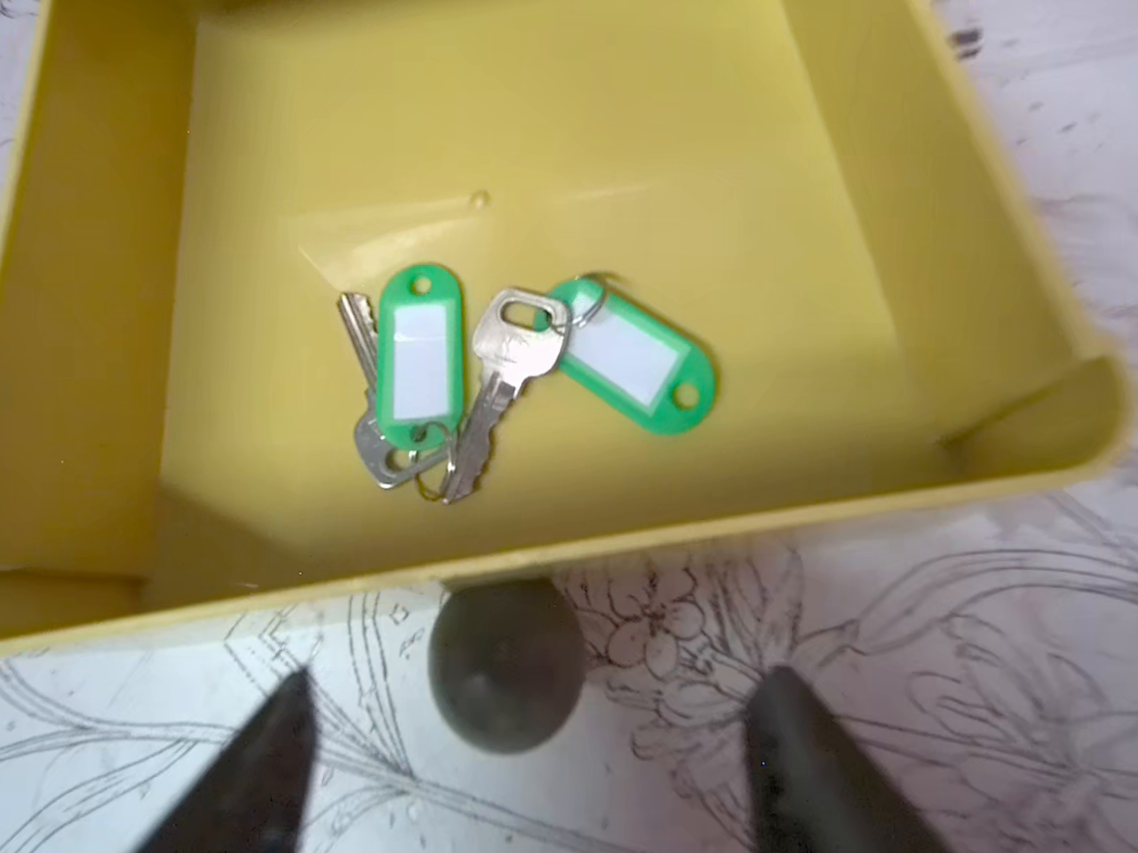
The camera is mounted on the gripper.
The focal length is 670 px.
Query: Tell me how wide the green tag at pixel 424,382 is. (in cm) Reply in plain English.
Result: It measures about 2.2cm.
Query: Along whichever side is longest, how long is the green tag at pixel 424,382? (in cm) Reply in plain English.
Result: Approximately 4.7cm.
